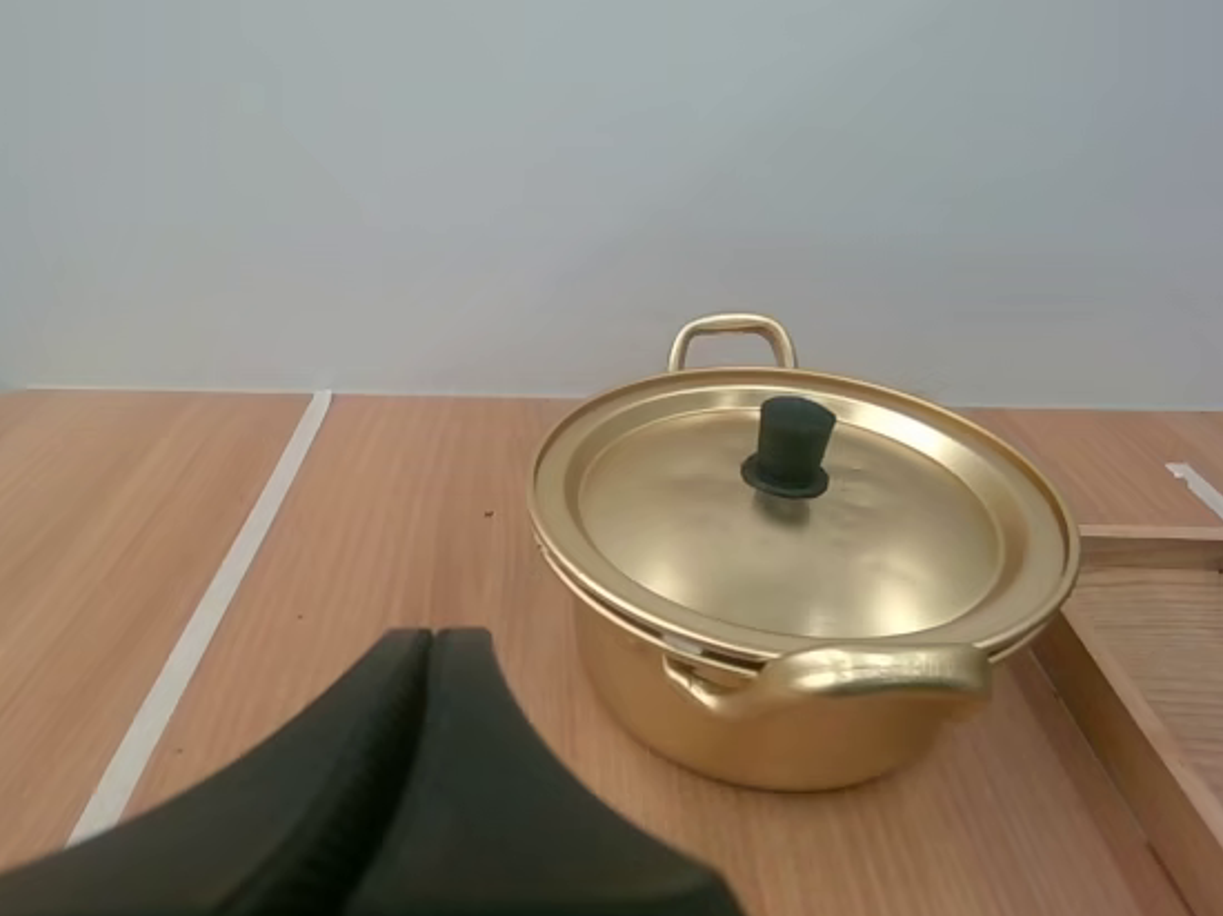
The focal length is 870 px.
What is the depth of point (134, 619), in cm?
33.8
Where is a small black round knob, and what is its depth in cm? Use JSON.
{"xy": [794, 434], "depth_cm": 26.6}
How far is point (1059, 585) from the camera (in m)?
0.24
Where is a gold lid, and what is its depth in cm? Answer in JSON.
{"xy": [937, 539], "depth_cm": 26.3}
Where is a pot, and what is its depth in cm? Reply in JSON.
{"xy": [803, 556], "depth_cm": 25.3}
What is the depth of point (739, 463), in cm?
29.3
